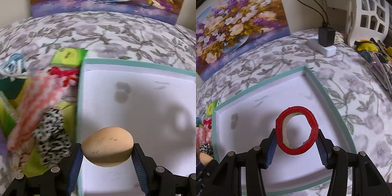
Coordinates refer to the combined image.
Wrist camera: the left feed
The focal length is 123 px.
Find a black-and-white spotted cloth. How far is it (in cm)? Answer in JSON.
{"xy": [52, 137], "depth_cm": 14.3}
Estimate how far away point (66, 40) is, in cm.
25.9
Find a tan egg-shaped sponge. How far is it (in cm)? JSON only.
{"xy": [107, 148], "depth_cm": 10.1}
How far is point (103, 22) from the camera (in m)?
0.304
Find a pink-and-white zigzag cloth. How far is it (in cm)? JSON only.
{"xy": [34, 107], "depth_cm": 14.8}
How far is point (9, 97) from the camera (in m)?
0.151
